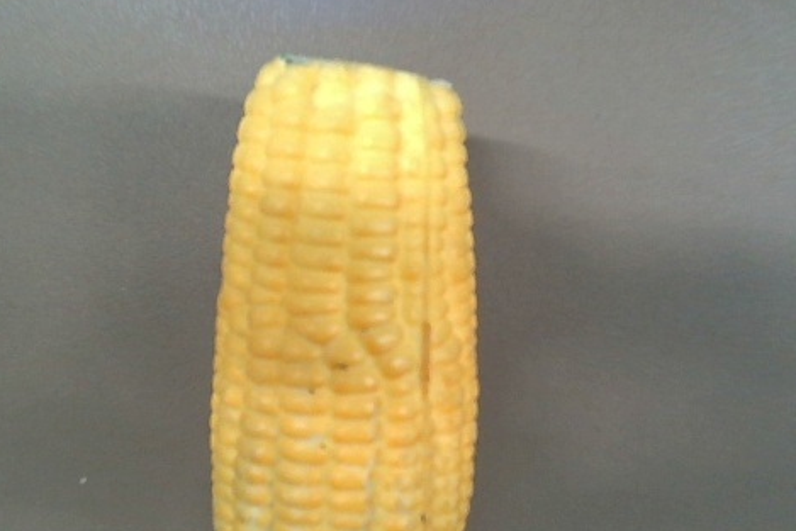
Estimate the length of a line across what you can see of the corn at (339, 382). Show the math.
Real size ~ 4.7 cm
Edges: (215, 377), (476, 388)
Apparent size = sqrt((476 - 215)**2 + (388 - 377)**2) = 261 px
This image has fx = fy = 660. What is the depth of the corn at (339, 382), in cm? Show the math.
Distance from the camera = focal length * real size / apparent size = 660 * 4.7 / 261 = 11.9 cm
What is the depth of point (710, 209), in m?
0.16
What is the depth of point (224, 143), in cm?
15.8
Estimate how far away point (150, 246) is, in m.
0.17
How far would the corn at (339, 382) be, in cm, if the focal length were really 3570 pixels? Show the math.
Distance from the camera = focal length * real size / apparent size = 3570 * 4.7 / 261 = 64.3 cm
